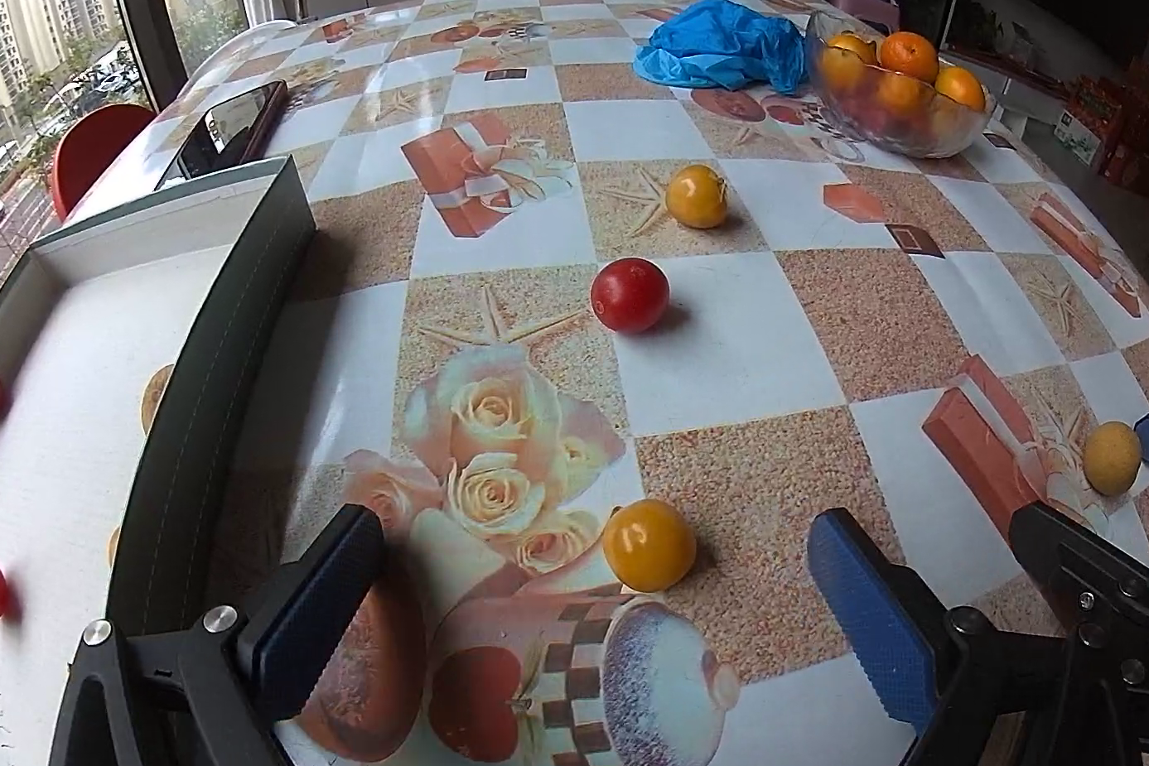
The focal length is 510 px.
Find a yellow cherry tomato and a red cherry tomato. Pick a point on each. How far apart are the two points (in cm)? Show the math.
Yellow cherry tomato: pixel (649, 544), depth ≈ 9.7 cm
Red cherry tomato: pixel (630, 294), depth ≈ 13.9 cm
Gap across the image ≈ 5.5 cm
Depth gap = 13.9 − 9.7 = 4.2 cm
Distance = √(gap across the image² + depth gap²) = √(5.5² + 4.2²) = 6.9 cm
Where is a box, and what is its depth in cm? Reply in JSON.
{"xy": [276, 229], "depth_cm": 15.1}
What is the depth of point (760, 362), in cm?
14.6
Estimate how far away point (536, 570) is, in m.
0.110
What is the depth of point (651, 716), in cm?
8.9
